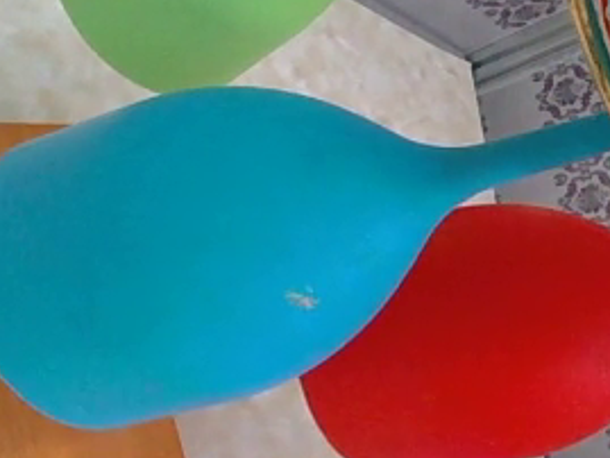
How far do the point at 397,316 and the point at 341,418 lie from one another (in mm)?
41

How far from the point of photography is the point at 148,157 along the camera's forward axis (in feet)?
0.66

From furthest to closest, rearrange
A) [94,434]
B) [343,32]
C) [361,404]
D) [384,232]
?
[343,32], [94,434], [361,404], [384,232]

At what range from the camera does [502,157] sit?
186 mm

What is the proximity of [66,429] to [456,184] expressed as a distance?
0.944 ft

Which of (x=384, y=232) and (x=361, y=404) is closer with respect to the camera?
(x=384, y=232)

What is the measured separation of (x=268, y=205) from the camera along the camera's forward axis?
18.6 centimetres

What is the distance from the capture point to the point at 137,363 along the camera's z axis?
20.2cm

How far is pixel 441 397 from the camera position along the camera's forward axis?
0.818ft

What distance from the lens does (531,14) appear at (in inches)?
35.85

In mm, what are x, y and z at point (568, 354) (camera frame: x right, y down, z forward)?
(70, 33, 230)

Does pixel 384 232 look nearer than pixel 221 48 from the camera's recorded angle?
Yes

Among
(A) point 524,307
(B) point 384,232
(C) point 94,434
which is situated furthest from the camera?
(C) point 94,434

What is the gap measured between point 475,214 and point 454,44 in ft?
2.38

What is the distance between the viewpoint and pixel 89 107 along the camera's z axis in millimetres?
512

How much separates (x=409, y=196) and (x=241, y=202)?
0.04 meters

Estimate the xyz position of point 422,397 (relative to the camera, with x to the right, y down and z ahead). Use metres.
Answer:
(0.034, 0.048, 0.252)

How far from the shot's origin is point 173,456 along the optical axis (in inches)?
18.11

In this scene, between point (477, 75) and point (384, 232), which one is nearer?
point (384, 232)

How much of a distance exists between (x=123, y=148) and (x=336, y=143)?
0.158 ft

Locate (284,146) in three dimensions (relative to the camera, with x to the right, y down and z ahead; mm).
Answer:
(-4, -18, 192)

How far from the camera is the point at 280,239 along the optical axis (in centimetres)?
18.5

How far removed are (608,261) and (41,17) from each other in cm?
37.4
